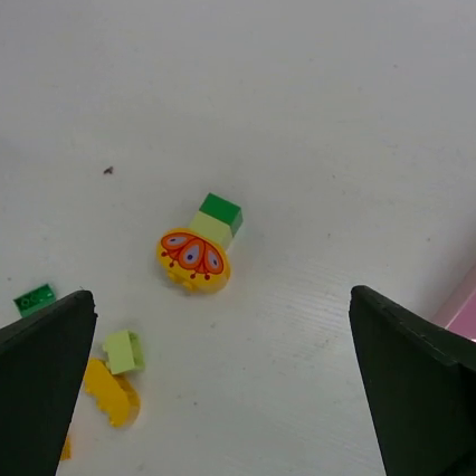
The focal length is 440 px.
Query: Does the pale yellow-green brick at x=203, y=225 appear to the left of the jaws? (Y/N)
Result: Y
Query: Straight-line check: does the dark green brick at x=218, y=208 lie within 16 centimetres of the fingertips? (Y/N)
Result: N
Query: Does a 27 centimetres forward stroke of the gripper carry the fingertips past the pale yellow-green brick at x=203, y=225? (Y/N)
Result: Y
